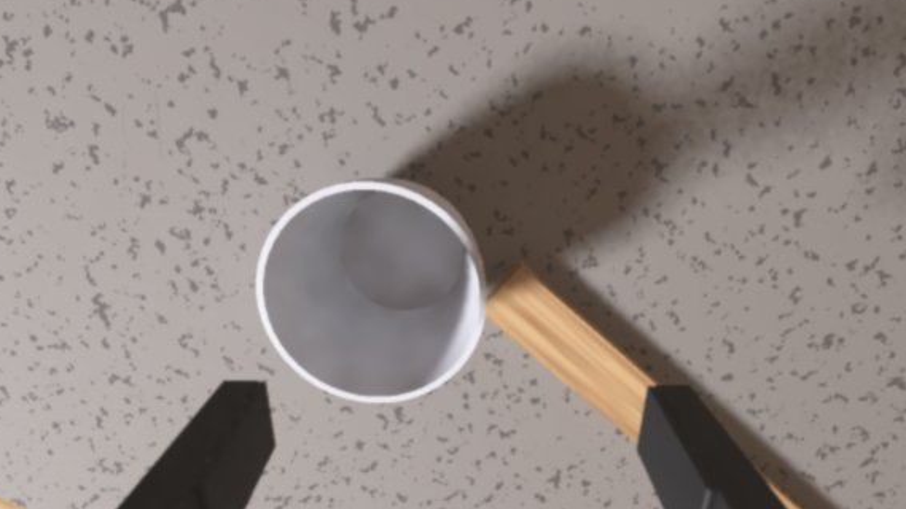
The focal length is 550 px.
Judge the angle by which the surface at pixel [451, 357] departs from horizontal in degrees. 86 deg
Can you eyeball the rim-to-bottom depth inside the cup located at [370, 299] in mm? 58 millimetres
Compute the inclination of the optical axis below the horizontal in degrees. 76 deg
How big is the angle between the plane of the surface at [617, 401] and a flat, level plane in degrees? 0 deg
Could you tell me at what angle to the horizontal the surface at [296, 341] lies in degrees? 88 deg
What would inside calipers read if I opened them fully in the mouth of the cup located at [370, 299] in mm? 60 millimetres
